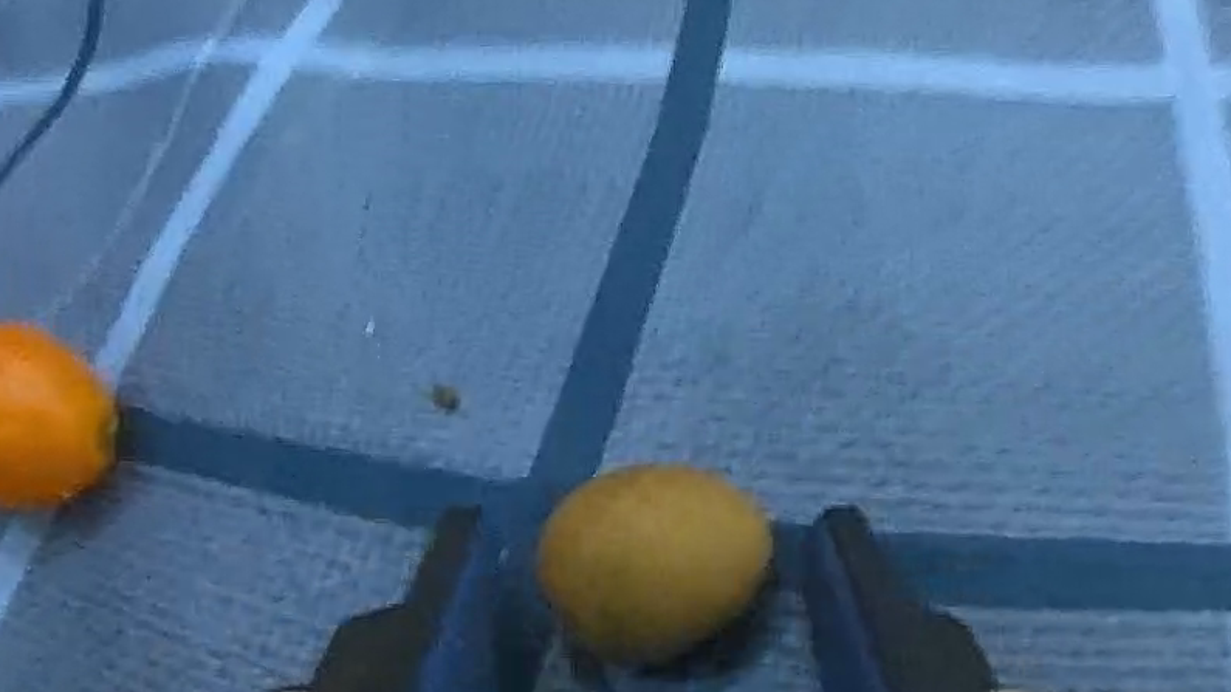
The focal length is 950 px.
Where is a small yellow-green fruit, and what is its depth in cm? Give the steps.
Pixel: (651, 562)
Endpoints: (559, 616), (749, 497)
Apparent size = √((749 − 559)² + (616 − 497)²) = 224 px
Actual size ≈ 2.8 cm
Distance = focal length × actual size / apparent size = 950 × 2.8 / 224 = 11.9 cm
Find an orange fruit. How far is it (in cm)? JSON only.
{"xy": [22, 423], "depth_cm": 14.1}
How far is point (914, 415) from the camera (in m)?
0.138
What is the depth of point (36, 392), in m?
0.143
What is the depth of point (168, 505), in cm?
15.2
